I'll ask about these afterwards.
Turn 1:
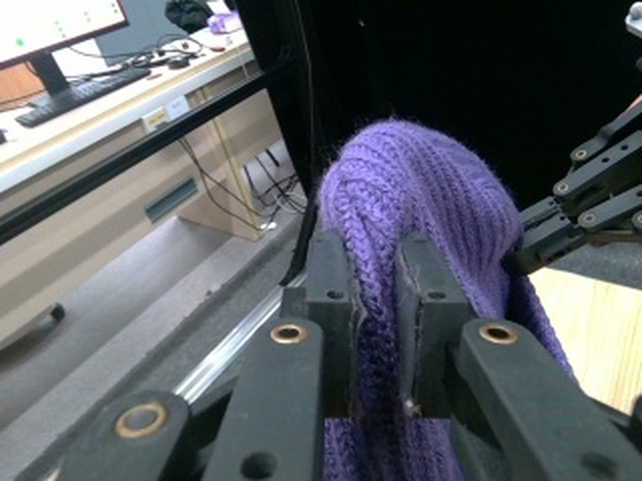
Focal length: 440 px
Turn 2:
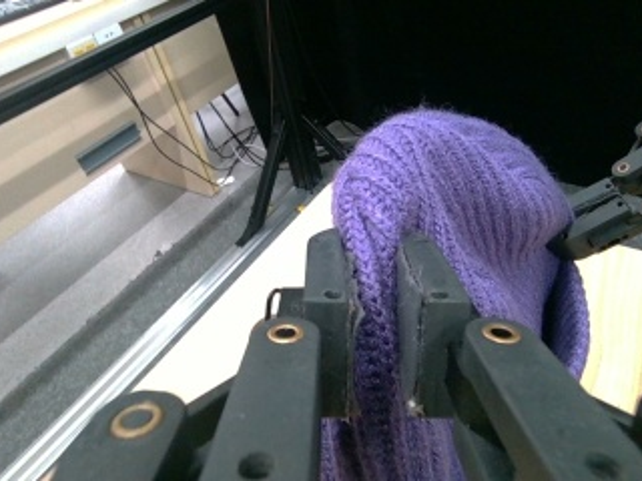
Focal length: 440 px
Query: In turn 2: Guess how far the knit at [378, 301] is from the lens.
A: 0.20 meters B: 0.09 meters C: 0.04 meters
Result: B
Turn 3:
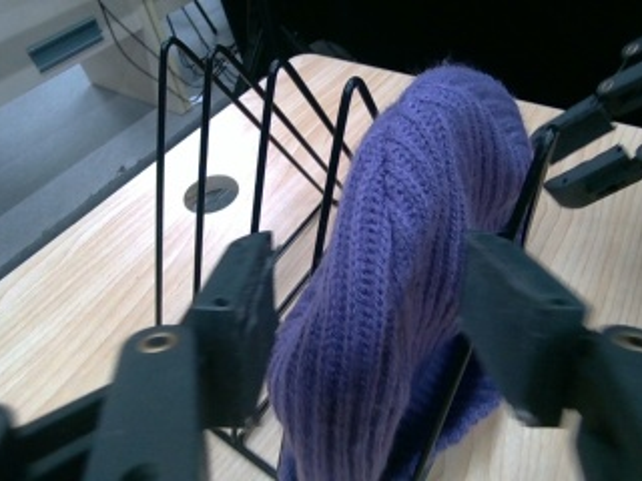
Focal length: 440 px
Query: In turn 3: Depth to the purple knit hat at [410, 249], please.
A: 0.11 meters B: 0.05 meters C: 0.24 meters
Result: A
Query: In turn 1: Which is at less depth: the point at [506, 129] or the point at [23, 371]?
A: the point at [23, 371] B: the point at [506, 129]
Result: B
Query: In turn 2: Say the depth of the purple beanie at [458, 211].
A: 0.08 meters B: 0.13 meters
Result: B
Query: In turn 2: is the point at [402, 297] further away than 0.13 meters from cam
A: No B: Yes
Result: A
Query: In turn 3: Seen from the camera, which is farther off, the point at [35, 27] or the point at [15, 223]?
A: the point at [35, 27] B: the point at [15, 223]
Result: B
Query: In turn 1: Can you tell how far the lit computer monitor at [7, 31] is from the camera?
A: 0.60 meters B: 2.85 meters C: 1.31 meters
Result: C
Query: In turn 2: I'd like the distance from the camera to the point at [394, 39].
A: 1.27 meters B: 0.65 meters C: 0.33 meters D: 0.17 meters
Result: A
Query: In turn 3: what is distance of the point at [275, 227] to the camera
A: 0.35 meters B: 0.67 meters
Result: A
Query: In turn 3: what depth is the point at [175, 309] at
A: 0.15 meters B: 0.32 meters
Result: B
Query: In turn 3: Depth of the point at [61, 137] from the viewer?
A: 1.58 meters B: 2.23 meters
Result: A
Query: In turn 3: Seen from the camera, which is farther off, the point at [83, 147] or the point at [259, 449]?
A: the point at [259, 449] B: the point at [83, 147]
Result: B
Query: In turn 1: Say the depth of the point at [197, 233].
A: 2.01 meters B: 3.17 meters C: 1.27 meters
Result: A
